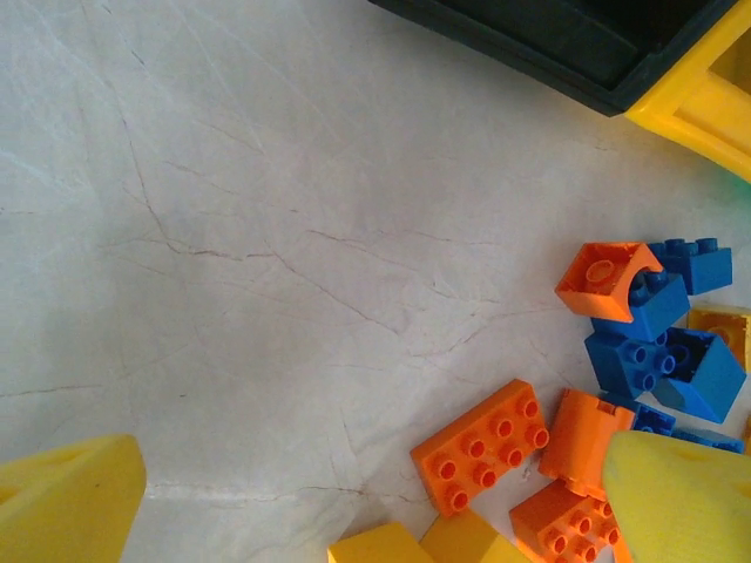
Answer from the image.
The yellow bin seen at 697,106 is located 8.0 inches from the end effector's fingertips.
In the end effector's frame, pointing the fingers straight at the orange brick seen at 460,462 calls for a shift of 1.5 inches to the right and 3.2 inches down.
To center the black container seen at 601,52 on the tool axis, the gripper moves 3.4 inches to the right and 3.0 inches up.
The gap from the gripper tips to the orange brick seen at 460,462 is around 4.6 inches.
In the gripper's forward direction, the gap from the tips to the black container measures 4.9 inches.
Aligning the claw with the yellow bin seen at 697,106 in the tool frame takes 5.5 inches to the right and 2.2 inches up.
